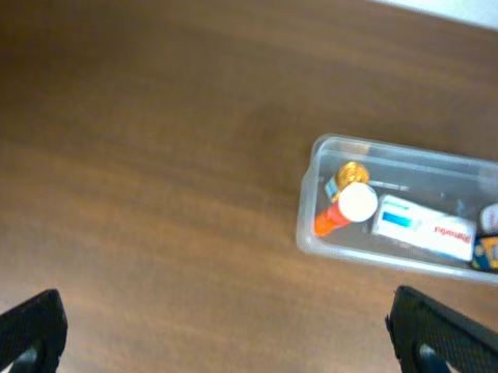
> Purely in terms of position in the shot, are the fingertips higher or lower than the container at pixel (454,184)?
Lower.
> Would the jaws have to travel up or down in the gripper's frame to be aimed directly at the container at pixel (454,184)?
Down.
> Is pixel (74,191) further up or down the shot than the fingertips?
Up.
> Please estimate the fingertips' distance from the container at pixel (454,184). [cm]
44.9 centimetres.
